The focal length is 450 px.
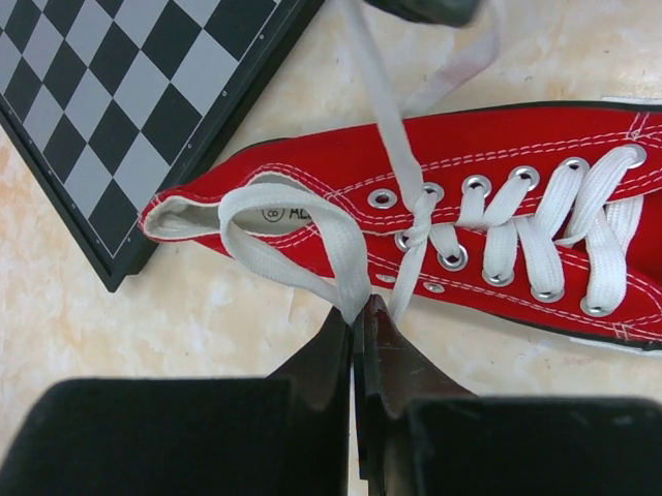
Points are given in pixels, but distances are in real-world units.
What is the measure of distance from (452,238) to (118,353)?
0.849 ft

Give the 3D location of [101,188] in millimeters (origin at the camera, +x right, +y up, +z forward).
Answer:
(-145, 38, 292)

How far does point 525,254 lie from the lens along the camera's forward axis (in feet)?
0.457

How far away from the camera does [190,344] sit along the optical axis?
0.279 metres

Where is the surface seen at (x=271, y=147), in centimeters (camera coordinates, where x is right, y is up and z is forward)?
(-2.5, 4.3, 19.2)

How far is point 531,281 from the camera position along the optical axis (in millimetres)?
134

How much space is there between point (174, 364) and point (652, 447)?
288 mm

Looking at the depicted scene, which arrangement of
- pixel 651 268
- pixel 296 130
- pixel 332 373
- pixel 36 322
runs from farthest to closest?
pixel 36 322, pixel 296 130, pixel 651 268, pixel 332 373

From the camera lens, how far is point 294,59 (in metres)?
0.248

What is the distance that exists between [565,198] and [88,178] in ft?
0.929

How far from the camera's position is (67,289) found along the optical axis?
0.340 metres

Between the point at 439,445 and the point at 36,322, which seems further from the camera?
the point at 36,322

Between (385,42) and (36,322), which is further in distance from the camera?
(36,322)

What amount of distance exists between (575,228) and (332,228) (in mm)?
76

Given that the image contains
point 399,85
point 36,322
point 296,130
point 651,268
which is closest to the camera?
point 651,268

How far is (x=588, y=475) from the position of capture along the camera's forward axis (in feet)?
0.096

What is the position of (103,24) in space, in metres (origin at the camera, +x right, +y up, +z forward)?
(-0.145, 0.144, 0.295)

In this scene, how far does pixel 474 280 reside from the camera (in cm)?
14.5

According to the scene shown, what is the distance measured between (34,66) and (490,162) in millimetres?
338

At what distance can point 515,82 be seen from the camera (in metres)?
0.191

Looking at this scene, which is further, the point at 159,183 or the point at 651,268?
the point at 159,183

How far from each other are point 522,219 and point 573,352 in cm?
7.3

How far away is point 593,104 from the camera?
0.151 meters
